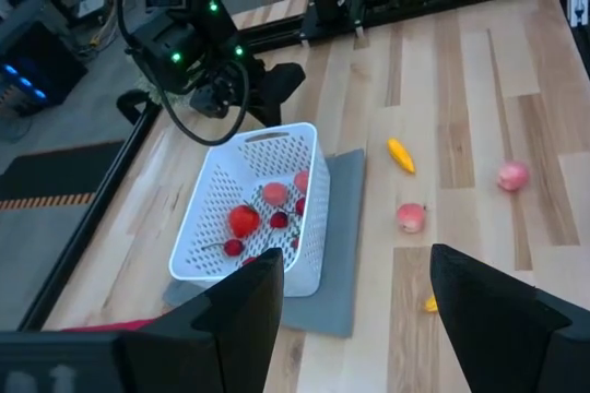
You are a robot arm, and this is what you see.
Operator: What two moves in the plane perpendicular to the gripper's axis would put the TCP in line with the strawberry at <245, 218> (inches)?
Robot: left by 4.3, down by 4.7
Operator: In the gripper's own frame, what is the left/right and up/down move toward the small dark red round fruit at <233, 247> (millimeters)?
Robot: left by 122, down by 150
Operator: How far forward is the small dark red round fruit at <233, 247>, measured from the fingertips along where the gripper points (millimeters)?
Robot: 296
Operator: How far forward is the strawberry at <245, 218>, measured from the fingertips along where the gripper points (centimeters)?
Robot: 31.2
